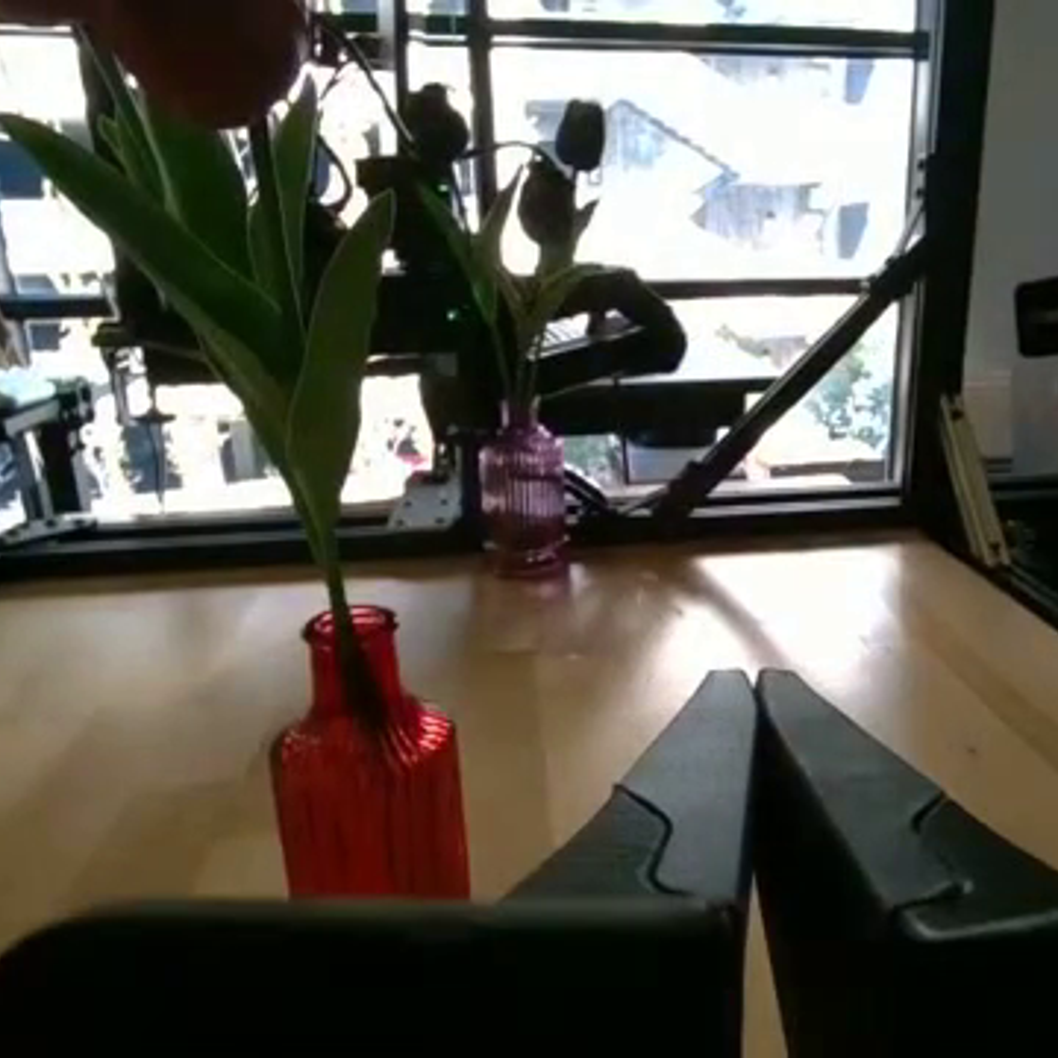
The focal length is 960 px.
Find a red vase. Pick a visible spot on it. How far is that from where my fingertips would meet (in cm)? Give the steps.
Where the fingertips would meet: pixel (755, 705), depth ≈ 11.0 cm
Red vase: pixel (368, 774), depth ≈ 30.0 cm
Ahead = object depth − fingertip depth = 30.0 − 11.0 = 19.0 cm
Right of the fingertips ≈ -10.4 cm
Down from the fingertips ≈ 5.5 cm
Distance = √(ahead² + right² + down²) = √(19.0² + (-10.4)² + 5.5²) = 22.3 cm
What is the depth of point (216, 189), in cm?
20.7
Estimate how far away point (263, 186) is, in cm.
20.3
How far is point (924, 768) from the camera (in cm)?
44.9
